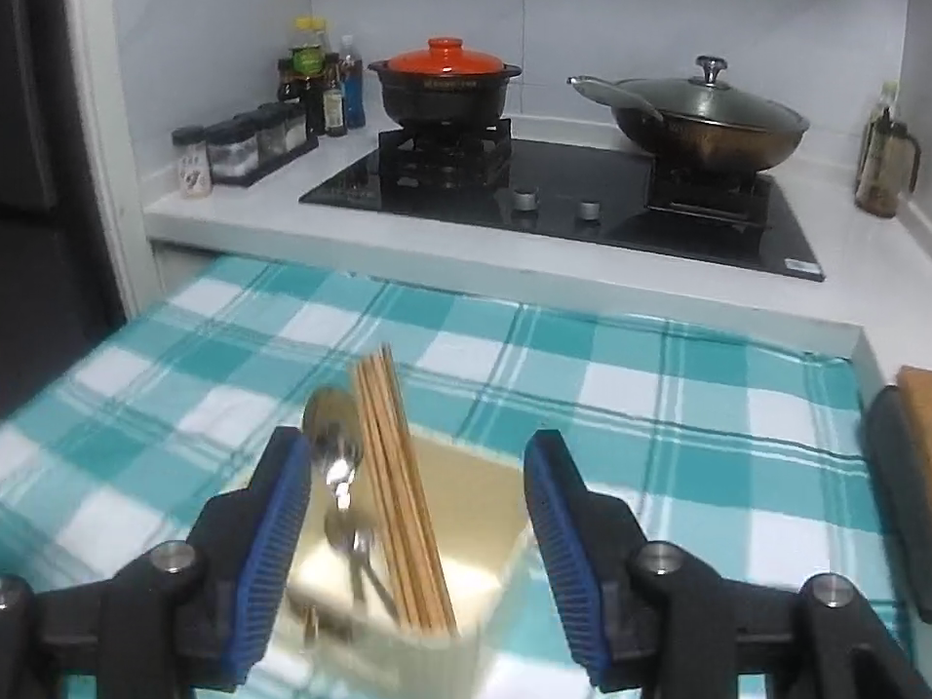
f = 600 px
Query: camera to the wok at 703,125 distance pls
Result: about 682 mm
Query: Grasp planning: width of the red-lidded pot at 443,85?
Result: about 201 mm
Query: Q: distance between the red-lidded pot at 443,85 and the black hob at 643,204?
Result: about 346 mm
